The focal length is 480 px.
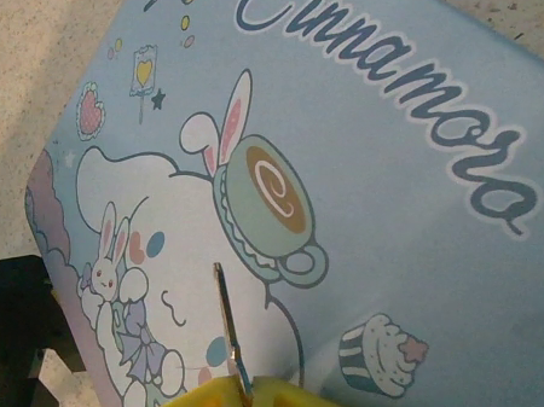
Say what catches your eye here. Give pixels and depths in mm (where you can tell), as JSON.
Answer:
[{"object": "tin", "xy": [398, 175], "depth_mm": 86}, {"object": "key", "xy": [229, 326]}]

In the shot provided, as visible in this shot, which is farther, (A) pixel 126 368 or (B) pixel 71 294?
(B) pixel 71 294

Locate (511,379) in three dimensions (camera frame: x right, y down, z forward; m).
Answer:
(0.036, 0.026, 0.071)

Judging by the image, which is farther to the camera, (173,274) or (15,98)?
(15,98)

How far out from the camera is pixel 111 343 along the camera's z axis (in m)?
0.129

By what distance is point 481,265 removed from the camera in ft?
0.249

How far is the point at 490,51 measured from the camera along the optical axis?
8.0 cm

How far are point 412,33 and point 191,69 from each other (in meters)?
0.059

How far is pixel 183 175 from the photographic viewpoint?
0.121 meters

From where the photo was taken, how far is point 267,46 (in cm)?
11.0

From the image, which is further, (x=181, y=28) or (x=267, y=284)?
(x=181, y=28)

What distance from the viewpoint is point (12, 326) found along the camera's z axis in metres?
0.180

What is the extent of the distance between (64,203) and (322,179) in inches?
3.90

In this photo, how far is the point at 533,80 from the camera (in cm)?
7.6

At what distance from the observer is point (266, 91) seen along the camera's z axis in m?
0.108

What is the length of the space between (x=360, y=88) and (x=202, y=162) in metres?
0.043

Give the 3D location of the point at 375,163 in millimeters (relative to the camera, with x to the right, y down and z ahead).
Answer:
(19, -7, 89)
